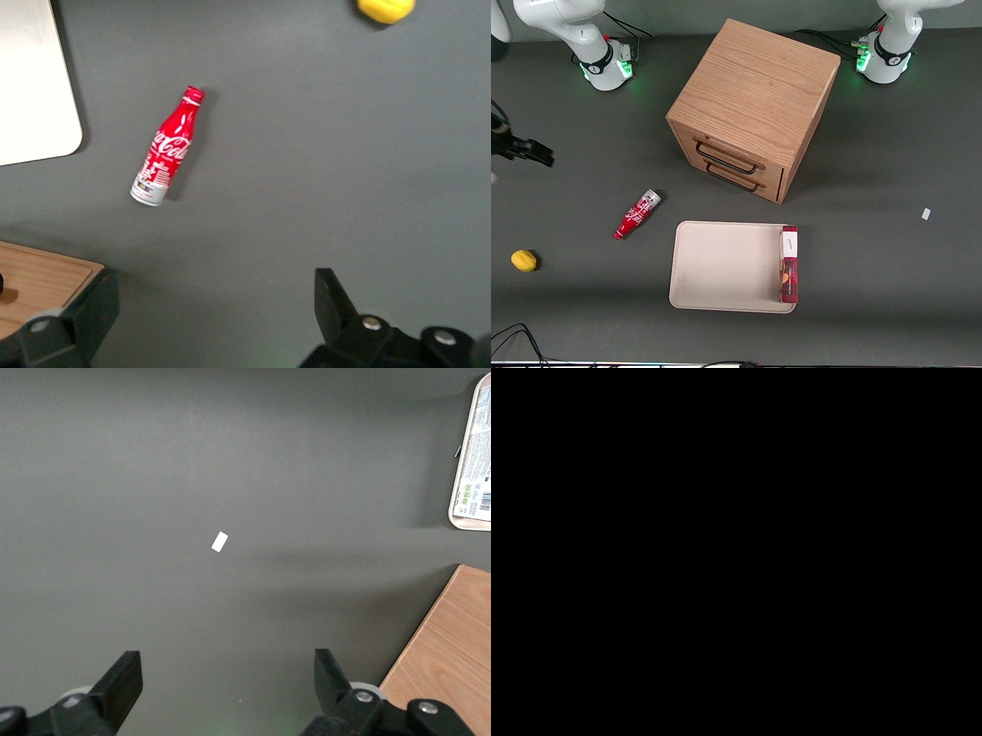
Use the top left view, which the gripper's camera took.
The width across the coke bottle @ <168, 149> works out to 53 millimetres.
The estimate for the length of the coke bottle @ <168, 149> is 187 millimetres.
The real-world distance between the tray @ <5, 72> and the coke bottle @ <168, 149> is approximately 281 millimetres.
